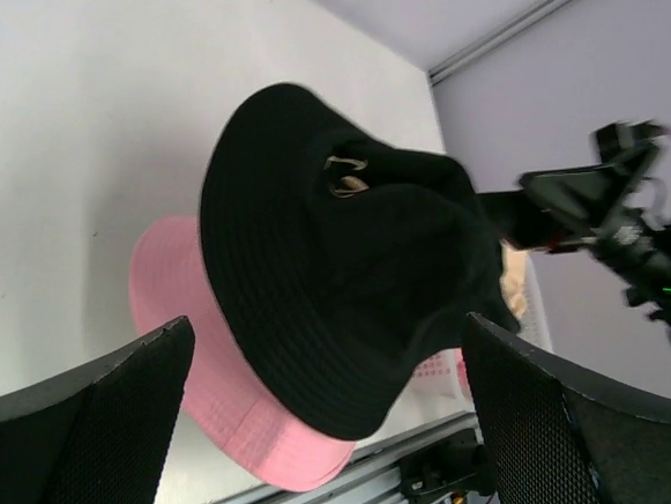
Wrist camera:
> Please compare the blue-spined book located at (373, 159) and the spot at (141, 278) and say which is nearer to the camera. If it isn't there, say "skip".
skip
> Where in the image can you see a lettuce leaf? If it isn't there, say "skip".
skip
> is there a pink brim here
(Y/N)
Y
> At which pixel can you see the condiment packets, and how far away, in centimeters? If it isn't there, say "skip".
skip
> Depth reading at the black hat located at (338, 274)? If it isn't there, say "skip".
Approximately 27.6 centimetres
